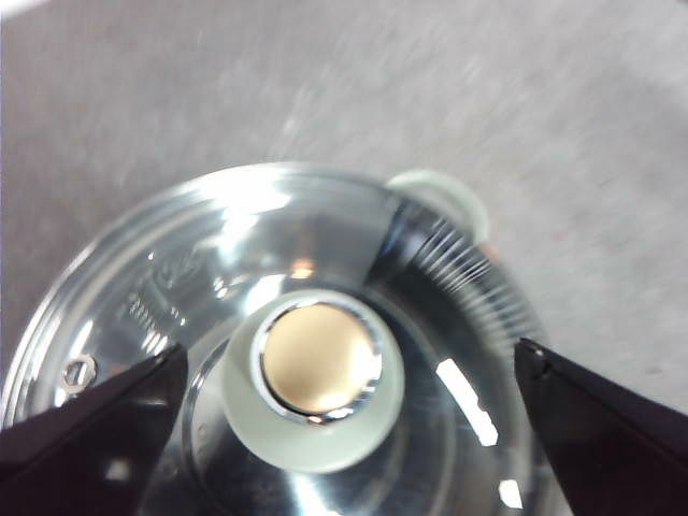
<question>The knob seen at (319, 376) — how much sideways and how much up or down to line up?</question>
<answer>1.1 cm to the left, 2.6 cm down</answer>
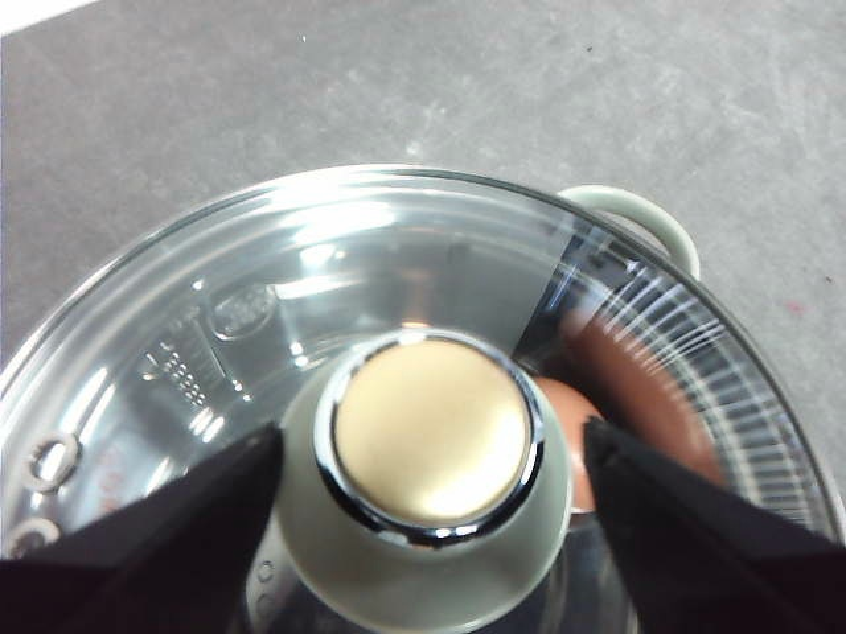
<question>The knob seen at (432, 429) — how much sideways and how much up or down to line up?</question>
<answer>0.0 cm to the right, 0.9 cm up</answer>
